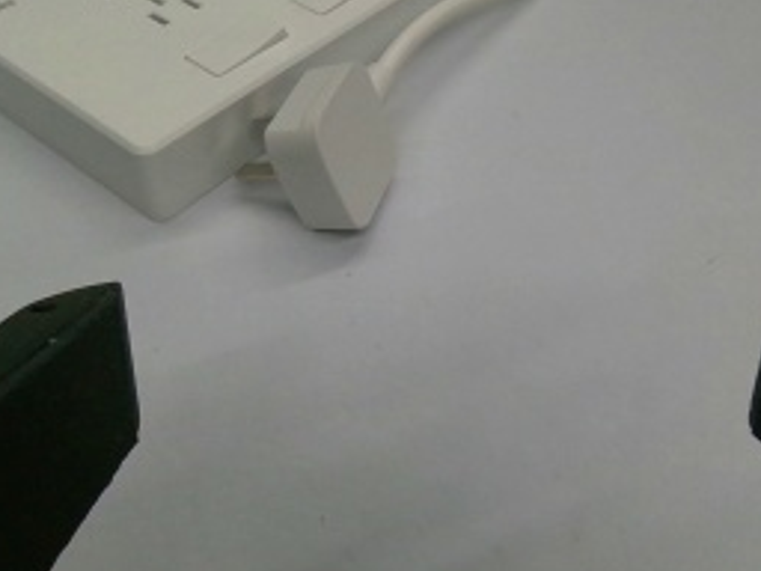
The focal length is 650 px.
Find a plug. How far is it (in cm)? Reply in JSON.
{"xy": [328, 135], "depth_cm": 15.8}
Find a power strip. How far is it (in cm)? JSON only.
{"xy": [141, 55], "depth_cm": 18.2}
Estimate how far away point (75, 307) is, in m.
0.081
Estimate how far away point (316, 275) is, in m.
0.172
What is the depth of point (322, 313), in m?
0.165
